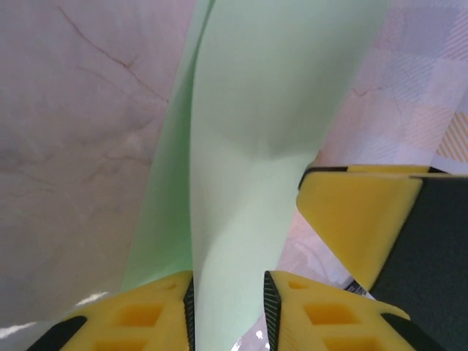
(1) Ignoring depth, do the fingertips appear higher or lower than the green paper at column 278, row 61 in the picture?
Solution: lower
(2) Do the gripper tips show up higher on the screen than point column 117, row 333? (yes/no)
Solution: yes
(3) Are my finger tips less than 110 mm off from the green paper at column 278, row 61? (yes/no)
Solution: yes
